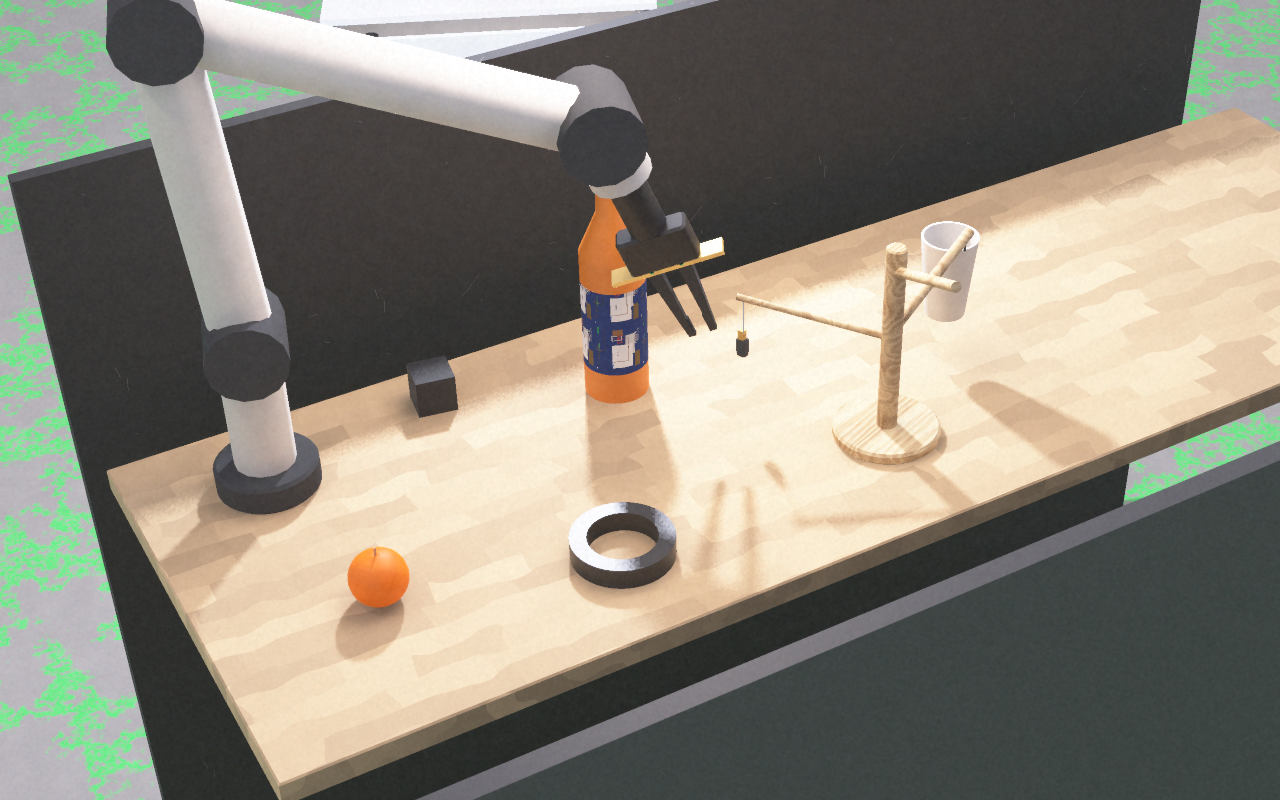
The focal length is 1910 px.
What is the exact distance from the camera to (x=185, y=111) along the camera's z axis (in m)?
1.815

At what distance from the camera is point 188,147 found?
1836 mm

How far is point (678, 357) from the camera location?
2302 millimetres

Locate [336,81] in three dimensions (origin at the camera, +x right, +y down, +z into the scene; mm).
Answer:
(-288, -303, 1816)

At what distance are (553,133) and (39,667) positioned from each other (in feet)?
5.450

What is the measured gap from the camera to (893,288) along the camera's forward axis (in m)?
2.042

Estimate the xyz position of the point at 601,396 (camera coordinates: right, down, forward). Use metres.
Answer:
(-0.045, -0.004, 2.227)

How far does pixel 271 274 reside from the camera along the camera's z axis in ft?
7.399

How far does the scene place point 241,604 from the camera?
6.424 ft

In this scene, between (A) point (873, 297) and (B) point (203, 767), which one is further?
(B) point (203, 767)

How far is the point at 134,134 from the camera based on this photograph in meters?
4.612

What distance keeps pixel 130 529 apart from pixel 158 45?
2.556 feet

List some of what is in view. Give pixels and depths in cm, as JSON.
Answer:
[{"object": "bottle", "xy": [611, 315], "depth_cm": 215.6}, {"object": "cup", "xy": [957, 270], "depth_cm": 216.6}]

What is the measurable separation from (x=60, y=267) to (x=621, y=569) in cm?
71.9

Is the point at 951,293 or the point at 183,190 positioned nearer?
the point at 183,190

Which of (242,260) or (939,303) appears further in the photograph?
(939,303)

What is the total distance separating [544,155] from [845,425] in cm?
52.4

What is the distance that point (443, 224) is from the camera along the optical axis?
234.0cm
